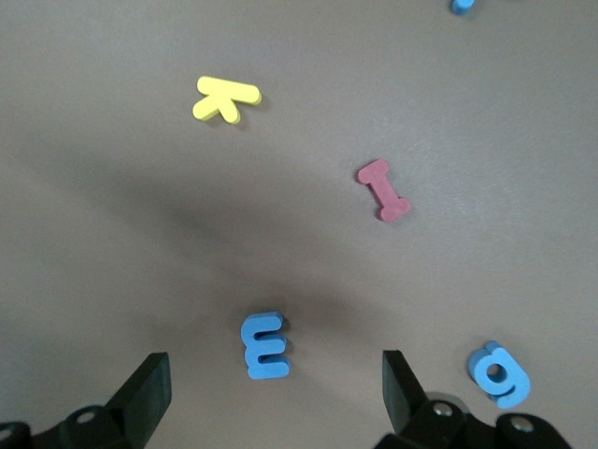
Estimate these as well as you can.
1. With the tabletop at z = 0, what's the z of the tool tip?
44 mm.
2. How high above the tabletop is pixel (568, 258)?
0 mm.
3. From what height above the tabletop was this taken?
198 mm.
